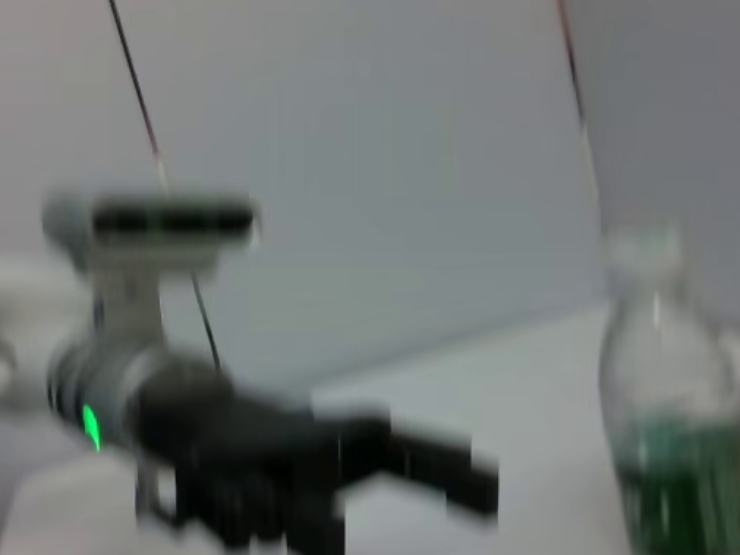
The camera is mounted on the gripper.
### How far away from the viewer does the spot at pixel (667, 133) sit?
763 millimetres

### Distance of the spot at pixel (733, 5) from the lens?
643 millimetres

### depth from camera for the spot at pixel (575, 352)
719 millimetres

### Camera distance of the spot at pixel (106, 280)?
404 millimetres

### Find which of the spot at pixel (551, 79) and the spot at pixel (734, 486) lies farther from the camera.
The spot at pixel (551, 79)

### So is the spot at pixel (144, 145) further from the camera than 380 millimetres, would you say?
Yes

